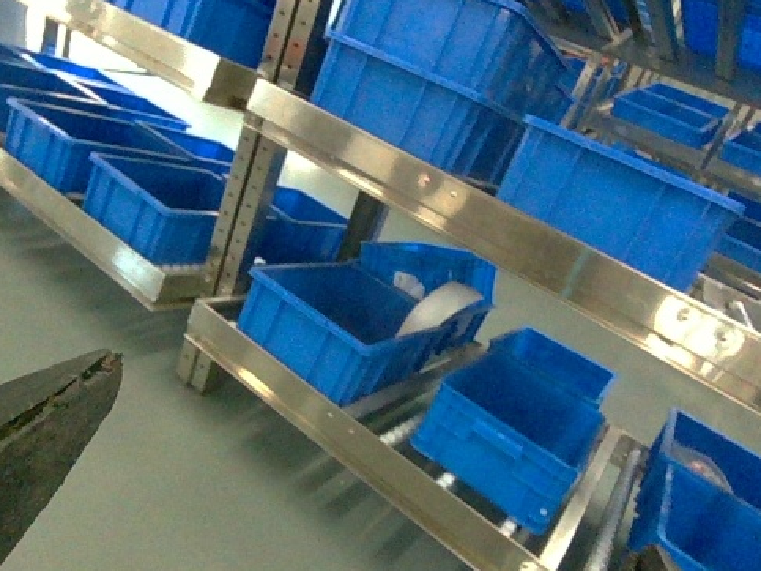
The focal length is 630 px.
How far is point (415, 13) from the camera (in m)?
1.230
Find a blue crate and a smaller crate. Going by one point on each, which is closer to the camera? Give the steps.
Blue crate: at (638, 212), depth ≈ 101.8 cm
Smaller crate: at (175, 215), depth ≈ 157.8 cm
Depths: 101.8 < 157.8
Answer: blue crate
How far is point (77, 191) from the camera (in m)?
1.788
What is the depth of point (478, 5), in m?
1.173
